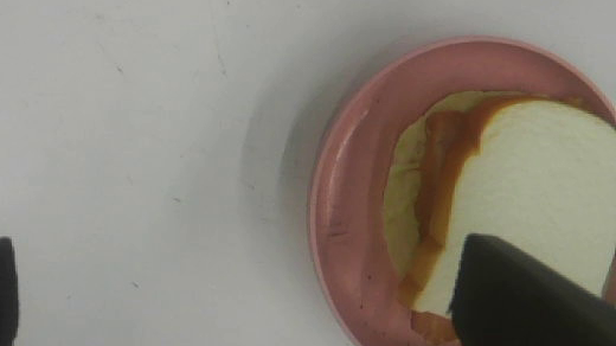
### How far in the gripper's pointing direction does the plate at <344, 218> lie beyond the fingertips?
21 centimeters

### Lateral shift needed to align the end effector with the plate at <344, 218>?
7 centimeters right

